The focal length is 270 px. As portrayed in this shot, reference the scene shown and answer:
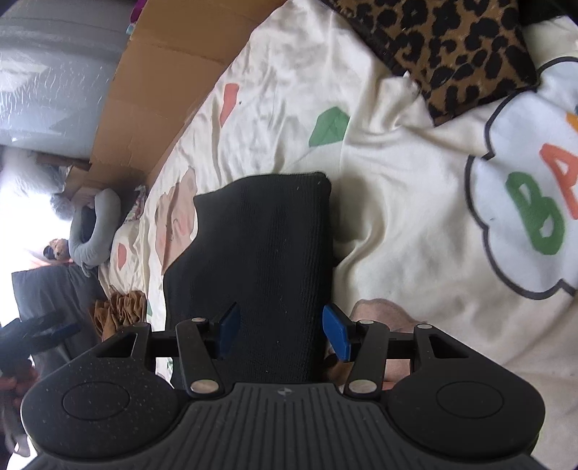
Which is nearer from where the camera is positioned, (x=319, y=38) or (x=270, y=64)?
(x=319, y=38)

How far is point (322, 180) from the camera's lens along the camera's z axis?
188 mm

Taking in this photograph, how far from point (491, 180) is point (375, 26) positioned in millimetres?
144

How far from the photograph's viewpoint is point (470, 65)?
4.23 inches

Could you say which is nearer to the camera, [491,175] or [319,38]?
[491,175]

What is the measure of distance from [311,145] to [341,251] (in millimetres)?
107

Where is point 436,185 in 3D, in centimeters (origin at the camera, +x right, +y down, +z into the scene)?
(9.1, -3.6, 14.0)

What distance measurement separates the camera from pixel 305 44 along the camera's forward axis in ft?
0.835

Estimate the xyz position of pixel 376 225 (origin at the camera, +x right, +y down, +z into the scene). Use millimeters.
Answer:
(63, -13, 179)

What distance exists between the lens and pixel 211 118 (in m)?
0.407

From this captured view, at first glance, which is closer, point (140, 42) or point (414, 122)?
point (414, 122)

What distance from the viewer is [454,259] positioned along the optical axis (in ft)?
0.433

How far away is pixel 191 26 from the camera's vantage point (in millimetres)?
319

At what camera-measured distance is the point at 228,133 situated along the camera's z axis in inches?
14.20

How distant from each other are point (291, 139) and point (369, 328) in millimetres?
220

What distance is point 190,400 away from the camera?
0.165 feet

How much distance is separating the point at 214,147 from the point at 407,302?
34.8 centimetres

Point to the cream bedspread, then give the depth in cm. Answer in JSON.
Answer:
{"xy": [397, 224], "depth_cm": 16.6}
